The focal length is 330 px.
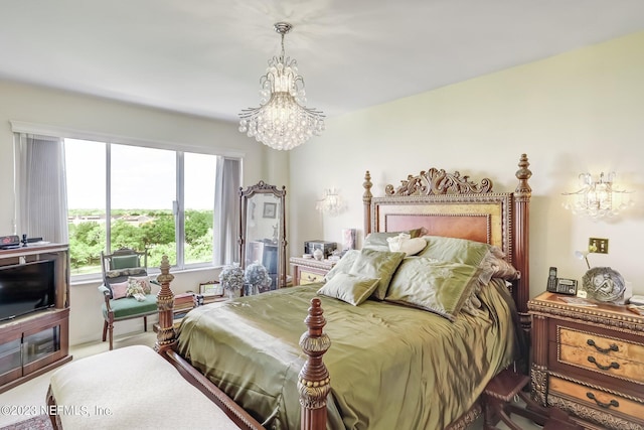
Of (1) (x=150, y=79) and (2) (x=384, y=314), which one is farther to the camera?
(1) (x=150, y=79)

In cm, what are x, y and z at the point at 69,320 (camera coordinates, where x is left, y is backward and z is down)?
(274, -358, 115)

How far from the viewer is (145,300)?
3.55m

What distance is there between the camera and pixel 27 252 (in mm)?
2834

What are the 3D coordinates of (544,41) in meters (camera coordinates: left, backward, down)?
(-1.65, -2.44, -1.28)

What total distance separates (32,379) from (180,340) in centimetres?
179

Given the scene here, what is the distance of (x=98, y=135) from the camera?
3.74m

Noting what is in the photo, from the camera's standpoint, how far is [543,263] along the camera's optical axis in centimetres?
275

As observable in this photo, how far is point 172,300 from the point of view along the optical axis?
7.50 feet

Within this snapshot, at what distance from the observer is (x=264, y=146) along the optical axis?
5203mm

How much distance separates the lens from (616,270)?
241 cm

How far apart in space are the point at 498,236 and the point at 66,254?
403cm

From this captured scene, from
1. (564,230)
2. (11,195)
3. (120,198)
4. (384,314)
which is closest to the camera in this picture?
(384,314)

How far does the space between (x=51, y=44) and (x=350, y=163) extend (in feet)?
10.1

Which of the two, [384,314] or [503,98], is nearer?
[384,314]

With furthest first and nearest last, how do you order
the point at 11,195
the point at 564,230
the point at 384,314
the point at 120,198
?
the point at 120,198 > the point at 11,195 > the point at 564,230 > the point at 384,314

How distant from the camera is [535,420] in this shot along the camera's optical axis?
2.27 metres

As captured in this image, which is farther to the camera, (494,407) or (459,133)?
(459,133)

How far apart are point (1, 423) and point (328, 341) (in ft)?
8.79

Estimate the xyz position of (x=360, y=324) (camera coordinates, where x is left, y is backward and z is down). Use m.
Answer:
(-0.23, -1.93, 0.64)

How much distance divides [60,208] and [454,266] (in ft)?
13.0

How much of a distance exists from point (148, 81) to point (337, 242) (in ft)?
9.14

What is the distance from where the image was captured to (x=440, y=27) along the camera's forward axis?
2230 millimetres
